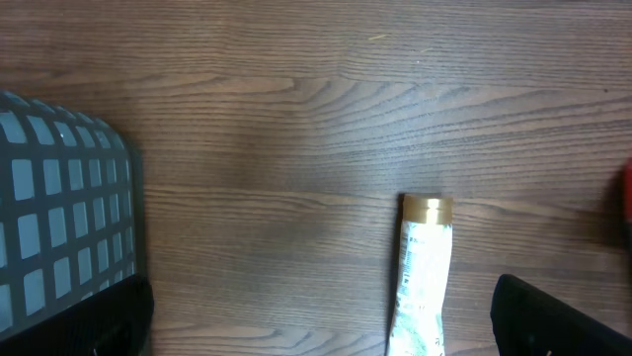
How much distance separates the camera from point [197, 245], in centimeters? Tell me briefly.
The range from the camera to point [197, 245] is 37.4 centimeters.
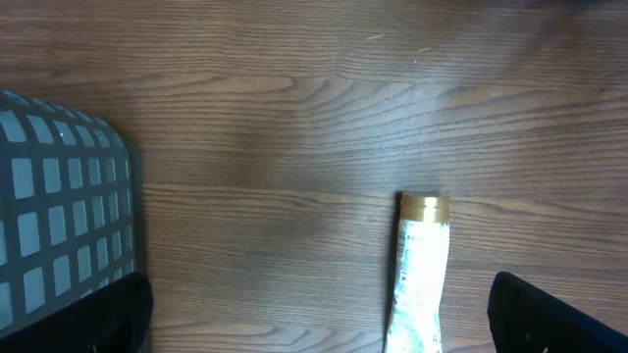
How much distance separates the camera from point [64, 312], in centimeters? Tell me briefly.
The range from the camera to point [64, 312] is 6.8 centimeters.
